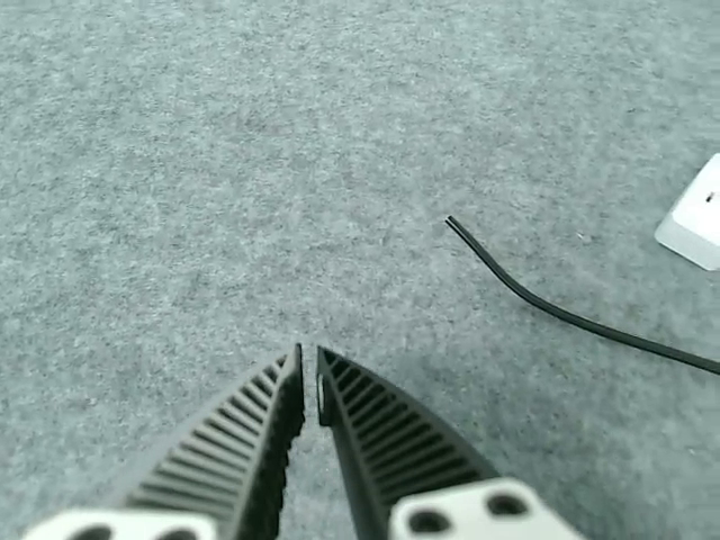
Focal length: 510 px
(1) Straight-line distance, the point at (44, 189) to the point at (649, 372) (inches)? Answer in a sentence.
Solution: Measured in 3D, the distance from the point at (44, 189) to the point at (649, 372) is 11.4 in.
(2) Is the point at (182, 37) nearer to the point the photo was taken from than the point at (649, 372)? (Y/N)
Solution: N
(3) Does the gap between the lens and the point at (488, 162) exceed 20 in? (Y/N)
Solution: N
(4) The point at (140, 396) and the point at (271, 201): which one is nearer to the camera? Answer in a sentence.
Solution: Depth-wise, of the point at (140, 396) and the point at (271, 201), the nearer is the point at (140, 396).
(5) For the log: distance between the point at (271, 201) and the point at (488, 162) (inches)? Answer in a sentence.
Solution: The actual distance between the point at (271, 201) and the point at (488, 162) is close to 4.3 in.
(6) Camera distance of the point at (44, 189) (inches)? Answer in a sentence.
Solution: The distance from the camera to the point at (44, 189) comes out to 10.0 in.
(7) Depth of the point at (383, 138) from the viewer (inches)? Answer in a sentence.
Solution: The estimated depth of the point at (383, 138) from the camera is 10.4 in.
